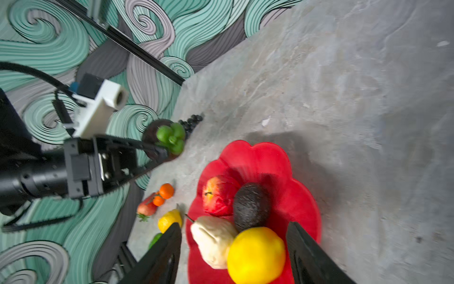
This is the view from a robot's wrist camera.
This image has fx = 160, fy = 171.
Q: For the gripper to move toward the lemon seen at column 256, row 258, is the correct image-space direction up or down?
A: Down.
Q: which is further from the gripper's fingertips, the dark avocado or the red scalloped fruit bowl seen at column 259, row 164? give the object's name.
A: The red scalloped fruit bowl.
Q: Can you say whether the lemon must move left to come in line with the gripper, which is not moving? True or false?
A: True.
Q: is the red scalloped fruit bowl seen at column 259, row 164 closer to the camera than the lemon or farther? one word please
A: Farther.
